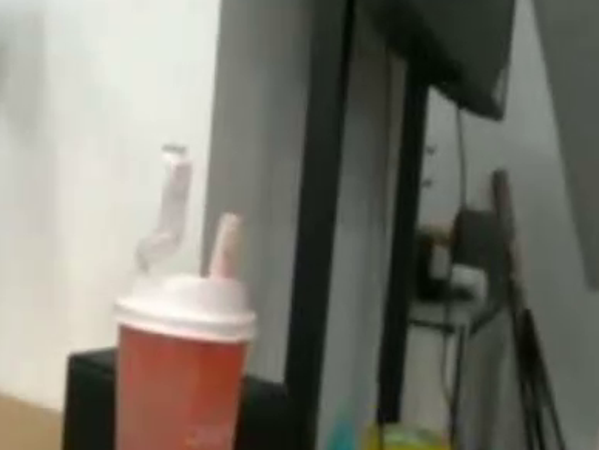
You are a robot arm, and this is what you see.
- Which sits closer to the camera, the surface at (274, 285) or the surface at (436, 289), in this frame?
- the surface at (274, 285)
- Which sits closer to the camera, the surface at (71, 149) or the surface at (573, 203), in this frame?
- the surface at (71, 149)
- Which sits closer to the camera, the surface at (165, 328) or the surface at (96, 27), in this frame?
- the surface at (165, 328)
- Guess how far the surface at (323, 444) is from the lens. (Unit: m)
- 1.086 m
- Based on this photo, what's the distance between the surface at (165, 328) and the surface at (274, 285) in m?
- 0.616 m
